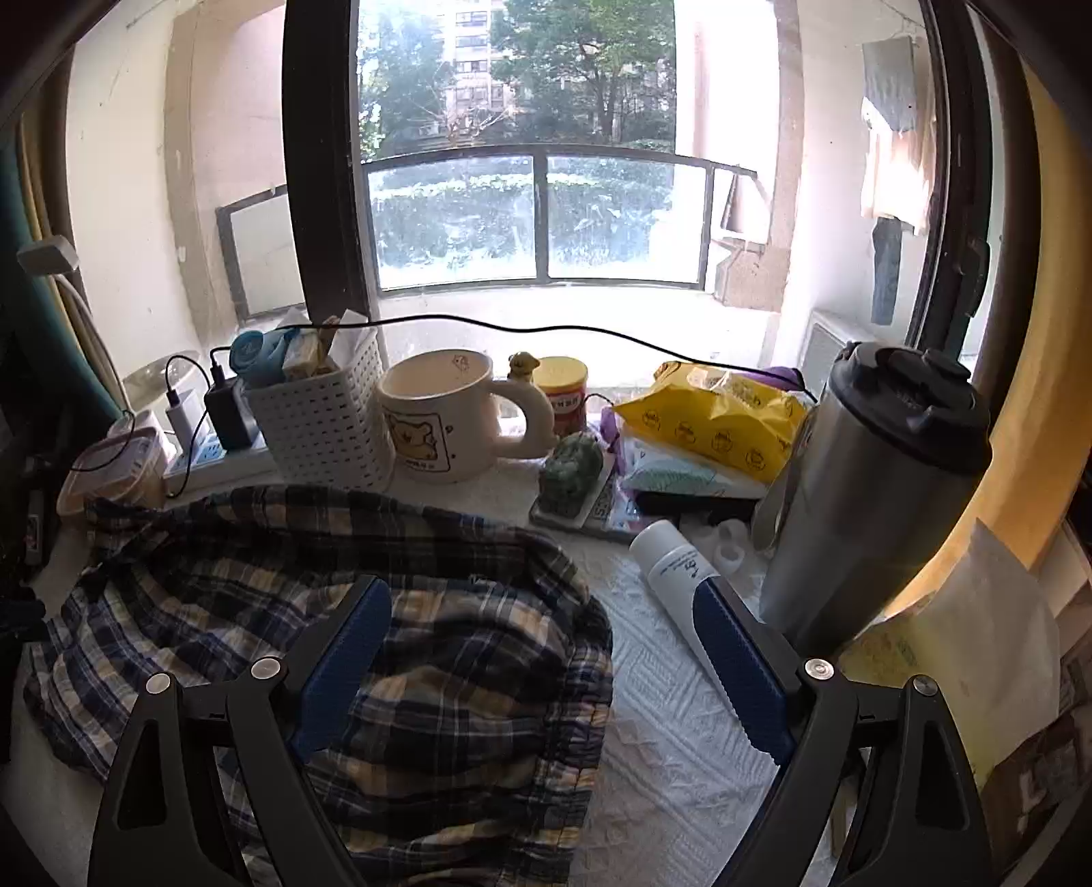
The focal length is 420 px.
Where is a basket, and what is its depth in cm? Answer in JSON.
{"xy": [324, 429], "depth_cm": 28.5}
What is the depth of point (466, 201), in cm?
150.7
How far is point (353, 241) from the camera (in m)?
0.331
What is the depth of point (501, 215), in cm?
156.6
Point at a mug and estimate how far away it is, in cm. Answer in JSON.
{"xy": [437, 402], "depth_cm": 29.6}
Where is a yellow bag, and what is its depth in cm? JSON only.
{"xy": [734, 420], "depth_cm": 27.0}
